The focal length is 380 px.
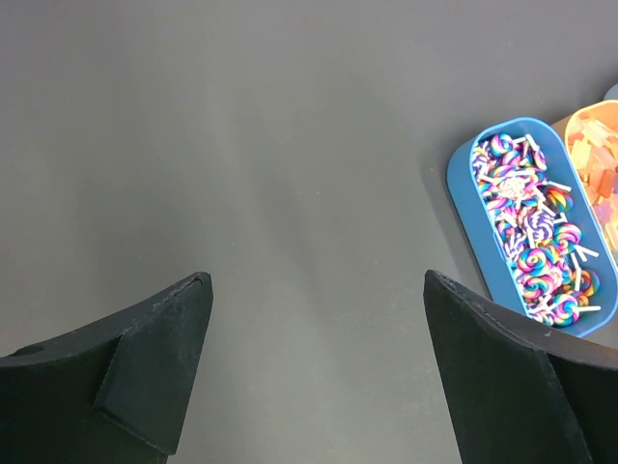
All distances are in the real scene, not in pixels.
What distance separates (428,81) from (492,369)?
328 mm

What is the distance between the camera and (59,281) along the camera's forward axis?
0.884 ft

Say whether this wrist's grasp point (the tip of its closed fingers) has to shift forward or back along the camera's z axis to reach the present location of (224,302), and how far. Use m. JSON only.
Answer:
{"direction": "forward", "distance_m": 0.143}

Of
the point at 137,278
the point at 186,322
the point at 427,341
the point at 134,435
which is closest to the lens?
the point at 134,435

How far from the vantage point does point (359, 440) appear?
0.300m

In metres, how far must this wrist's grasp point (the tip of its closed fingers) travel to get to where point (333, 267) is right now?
0.166

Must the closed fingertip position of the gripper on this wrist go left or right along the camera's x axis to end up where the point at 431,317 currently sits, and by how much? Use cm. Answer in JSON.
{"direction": "right", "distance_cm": 4.3}

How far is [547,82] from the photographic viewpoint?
0.388m

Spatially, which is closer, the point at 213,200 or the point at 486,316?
the point at 486,316

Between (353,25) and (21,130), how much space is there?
11.40 inches

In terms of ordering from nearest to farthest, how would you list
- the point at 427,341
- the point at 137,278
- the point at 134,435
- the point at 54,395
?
the point at 54,395 < the point at 134,435 < the point at 137,278 < the point at 427,341

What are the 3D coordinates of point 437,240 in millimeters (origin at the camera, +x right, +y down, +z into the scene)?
(111, 7, 338)

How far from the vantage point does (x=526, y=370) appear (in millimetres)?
75

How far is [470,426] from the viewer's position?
0.102m

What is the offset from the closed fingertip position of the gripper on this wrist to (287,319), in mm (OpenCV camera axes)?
(-22, 50, 151)

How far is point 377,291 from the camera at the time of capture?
12.57 inches

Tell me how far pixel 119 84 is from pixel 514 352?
32.7 cm

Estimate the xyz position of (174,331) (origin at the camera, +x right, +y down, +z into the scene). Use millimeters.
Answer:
(-41, 29, 111)

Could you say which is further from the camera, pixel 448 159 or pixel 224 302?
pixel 448 159

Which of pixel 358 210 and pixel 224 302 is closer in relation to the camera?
pixel 224 302

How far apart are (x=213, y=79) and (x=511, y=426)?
315 mm

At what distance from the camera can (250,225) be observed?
30.4 cm

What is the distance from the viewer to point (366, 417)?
30.3 centimetres

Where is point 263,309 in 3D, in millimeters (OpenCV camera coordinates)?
(-40, 61, 297)

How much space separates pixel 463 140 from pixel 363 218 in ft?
0.422

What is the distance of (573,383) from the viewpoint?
6.1 cm

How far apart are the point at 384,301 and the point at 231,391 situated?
0.142 metres
